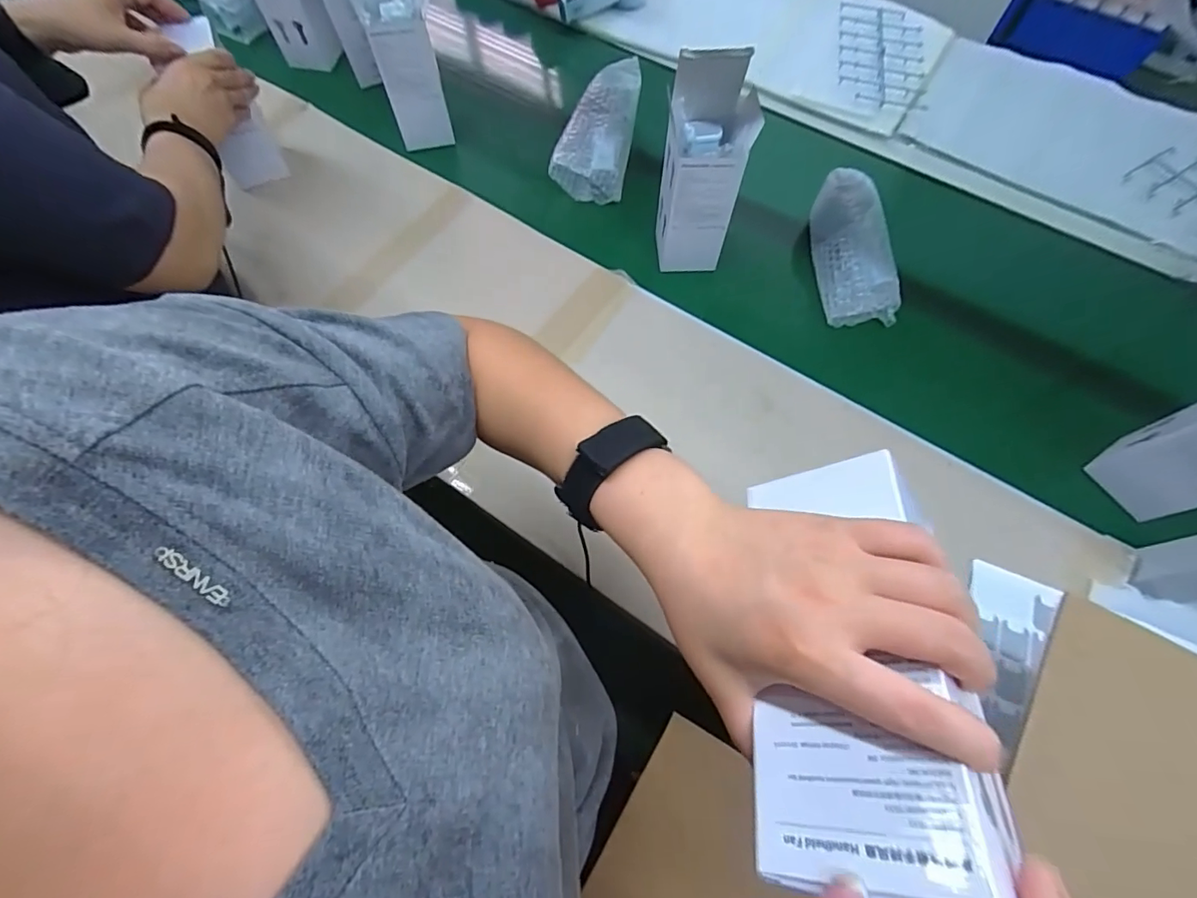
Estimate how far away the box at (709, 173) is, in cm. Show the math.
Edge pixels: (724, 48), (699, 271)
Real size ≈ 25.2 cm
Apparent size = √((724 - 699)² + (271 - 48)²) = 224 px
Focal length ≈ 520 px
Depth = focal length × real size / apparent size = 520 × 25.2 / 224 = 58.5 cm
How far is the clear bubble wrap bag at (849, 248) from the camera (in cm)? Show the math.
Edge pixels: (833, 169), (866, 321)
Real size ≈ 19.1 cm
Apparent size = √((866 - 833)² + (321 - 169)²) = 156 px
Depth = focal length × real size / apparent size = 520 × 19.1 / 156 = 63.7 cm
